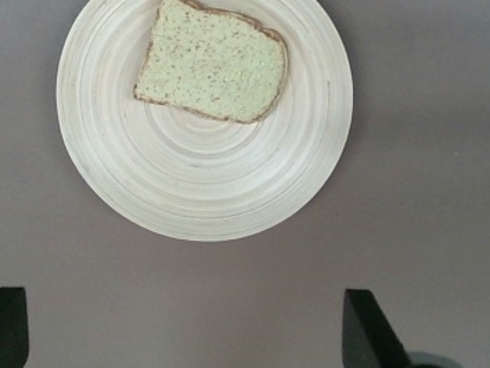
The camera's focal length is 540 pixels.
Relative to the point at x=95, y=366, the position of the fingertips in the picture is higher.
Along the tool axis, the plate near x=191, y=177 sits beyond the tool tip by 419 millimetres.
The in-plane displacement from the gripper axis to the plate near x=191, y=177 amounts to 20 millimetres left and 40 millimetres down.
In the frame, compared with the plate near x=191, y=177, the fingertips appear lower.
